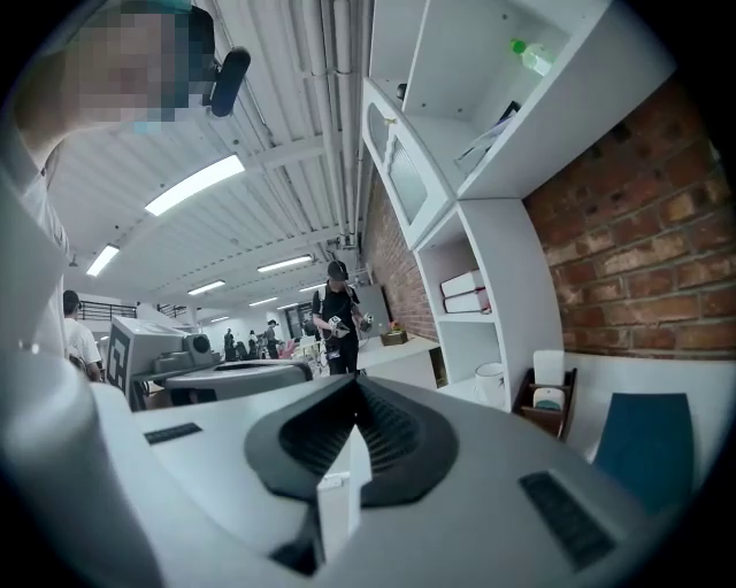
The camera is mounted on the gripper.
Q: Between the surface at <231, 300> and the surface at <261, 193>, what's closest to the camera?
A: the surface at <261, 193>
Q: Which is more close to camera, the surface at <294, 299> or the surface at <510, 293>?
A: That's the surface at <510, 293>.
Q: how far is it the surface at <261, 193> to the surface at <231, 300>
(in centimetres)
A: Estimated: 261 centimetres.
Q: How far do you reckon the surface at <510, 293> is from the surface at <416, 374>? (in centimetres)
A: Roughly 103 centimetres in a straight line.
